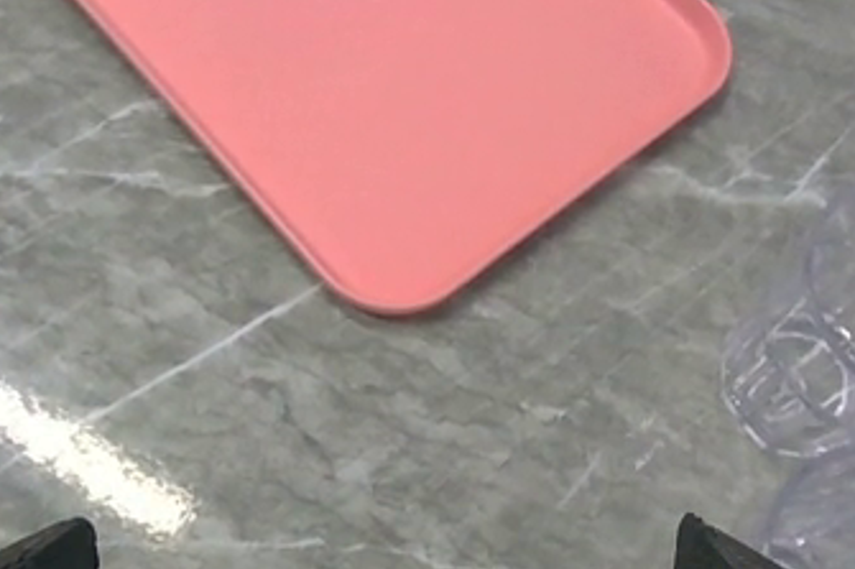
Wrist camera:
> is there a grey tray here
nope
